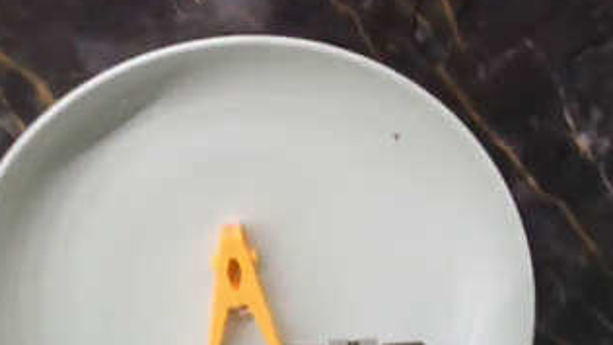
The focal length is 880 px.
<question>So how far away from us is the spot at pixel <82, 275> in this picture?</question>
<answer>34.4 centimeters</answer>
<question>What depth would a depth sensor at the camera report for the spot at pixel <561, 30>?</question>
<answer>32.9 centimeters</answer>
<question>Find the distance between the spot at pixel <199, 303> and the camera.</question>
<answer>34.3 centimeters</answer>
